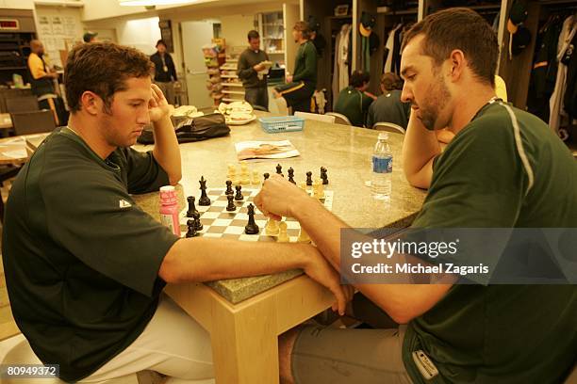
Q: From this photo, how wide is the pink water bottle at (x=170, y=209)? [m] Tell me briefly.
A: Maybe 0.05 meters.
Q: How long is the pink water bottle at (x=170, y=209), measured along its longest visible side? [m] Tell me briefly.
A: Around 0.13 meters long.
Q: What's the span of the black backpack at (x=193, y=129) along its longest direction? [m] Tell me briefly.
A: Best guess, 0.41 meters.
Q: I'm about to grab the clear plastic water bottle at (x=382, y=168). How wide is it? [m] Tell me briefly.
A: Somewhere near 0.06 meters.
